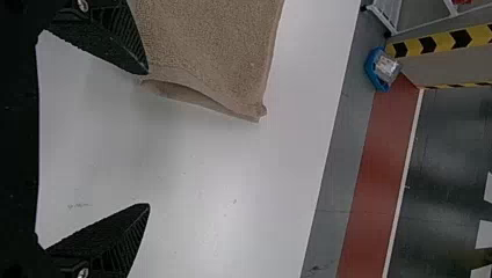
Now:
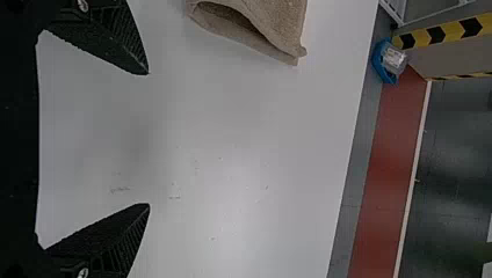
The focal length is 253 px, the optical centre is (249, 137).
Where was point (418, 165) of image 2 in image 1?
[408, 172]
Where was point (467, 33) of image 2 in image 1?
[457, 44]
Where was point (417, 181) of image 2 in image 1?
[407, 188]
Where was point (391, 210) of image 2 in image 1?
[380, 216]
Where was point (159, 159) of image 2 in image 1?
[121, 175]
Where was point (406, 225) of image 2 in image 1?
[395, 231]
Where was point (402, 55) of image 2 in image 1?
[394, 63]
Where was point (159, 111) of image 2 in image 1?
[121, 128]
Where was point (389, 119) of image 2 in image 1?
[380, 126]
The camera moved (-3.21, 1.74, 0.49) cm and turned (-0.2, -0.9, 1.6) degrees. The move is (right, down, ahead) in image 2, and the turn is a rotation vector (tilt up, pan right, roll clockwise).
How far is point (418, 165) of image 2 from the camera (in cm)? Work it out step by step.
Match in image 1: (408, 172)
Lens distortion: small
Corrected for the turn = (408, 172) rotated by (0.2, 0.9, -1.6) degrees = (414, 167)
Disparity in x = 414 − 418 = -4 px, too small to triangulate
Depth by eye ≈ 255.0 cm
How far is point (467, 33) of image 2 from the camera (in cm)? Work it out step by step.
Match in image 1: (457, 44)
Lens distortion: small
Corrected for the turn = (457, 44) rotated by (0.2, 0.9, -1.6) degrees = (461, 36)
Disparity in x = 461 − 467 = -6 px, too small to triangulate
Depth by eye ≈ 169.8 cm
